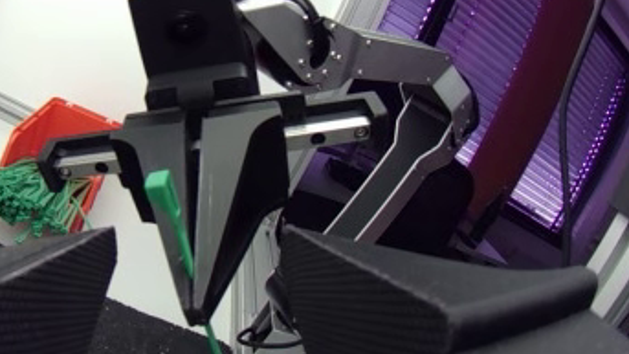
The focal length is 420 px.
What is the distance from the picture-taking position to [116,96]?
0.74 metres

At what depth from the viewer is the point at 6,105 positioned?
2.187 ft

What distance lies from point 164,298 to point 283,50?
41.0 centimetres

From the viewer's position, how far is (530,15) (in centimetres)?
252.4

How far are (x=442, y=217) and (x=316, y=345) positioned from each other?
1.47 m

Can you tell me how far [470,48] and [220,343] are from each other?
2561 mm

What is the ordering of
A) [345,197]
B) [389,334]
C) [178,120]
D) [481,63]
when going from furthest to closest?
1. [481,63]
2. [345,197]
3. [178,120]
4. [389,334]

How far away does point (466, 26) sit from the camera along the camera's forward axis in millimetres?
2482

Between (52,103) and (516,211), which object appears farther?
(516,211)

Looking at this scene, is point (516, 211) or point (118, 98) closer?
point (118, 98)

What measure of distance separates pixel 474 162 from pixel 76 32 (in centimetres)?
222.4

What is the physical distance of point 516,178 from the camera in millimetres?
2255

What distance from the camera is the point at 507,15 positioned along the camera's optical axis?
98.35 inches

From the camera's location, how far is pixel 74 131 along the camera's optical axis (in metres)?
0.64

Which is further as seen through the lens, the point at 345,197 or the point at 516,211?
the point at 516,211

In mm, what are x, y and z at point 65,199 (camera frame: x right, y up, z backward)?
(-328, -37, -482)

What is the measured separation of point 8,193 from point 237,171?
399mm

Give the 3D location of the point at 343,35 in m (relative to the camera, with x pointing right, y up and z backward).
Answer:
(0.026, 0.109, -0.315)

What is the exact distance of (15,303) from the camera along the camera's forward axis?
1.57 inches

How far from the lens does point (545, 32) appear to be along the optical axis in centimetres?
214.6

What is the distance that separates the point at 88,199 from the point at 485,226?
177.0 cm

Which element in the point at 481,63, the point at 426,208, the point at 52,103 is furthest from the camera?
the point at 481,63

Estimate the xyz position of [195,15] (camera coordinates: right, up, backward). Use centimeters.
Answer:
(-4.9, 6.9, -16.2)
